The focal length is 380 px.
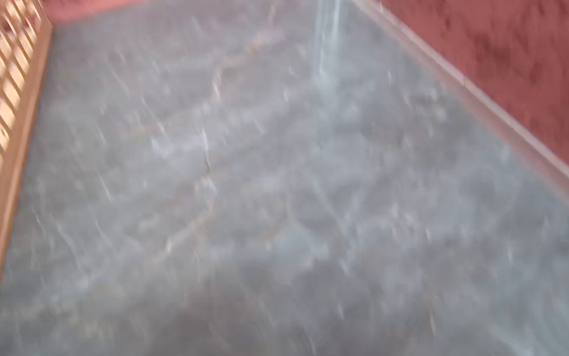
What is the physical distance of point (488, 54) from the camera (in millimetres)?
339

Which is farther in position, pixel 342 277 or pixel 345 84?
pixel 345 84

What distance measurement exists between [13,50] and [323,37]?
0.814ft

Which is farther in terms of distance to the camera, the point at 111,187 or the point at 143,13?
the point at 143,13

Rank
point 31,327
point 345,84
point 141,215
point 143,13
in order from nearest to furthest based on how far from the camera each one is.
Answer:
point 31,327, point 141,215, point 345,84, point 143,13

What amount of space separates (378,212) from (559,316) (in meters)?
0.088

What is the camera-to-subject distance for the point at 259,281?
0.195 meters

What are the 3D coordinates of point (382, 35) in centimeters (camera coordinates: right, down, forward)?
(7.5, -10.5, 34.0)

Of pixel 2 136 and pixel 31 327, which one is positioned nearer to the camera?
pixel 31 327

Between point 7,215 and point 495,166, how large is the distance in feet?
0.984

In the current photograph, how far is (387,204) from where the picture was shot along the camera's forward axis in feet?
0.754

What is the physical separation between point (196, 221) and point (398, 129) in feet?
0.469

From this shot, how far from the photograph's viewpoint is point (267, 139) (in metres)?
0.262

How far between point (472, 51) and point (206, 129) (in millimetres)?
226

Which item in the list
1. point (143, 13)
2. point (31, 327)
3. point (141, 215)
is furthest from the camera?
point (143, 13)

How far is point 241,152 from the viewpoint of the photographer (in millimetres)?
255

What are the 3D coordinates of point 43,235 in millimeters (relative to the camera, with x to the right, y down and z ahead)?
(-151, 33, 210)

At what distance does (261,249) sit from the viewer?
0.208 meters

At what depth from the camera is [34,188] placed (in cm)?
23.4

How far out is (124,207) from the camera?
0.737ft

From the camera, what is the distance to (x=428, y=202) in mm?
231

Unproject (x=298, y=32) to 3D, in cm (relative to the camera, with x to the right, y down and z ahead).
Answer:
(0.8, -11.3, 34.4)

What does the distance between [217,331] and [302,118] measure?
0.153 meters
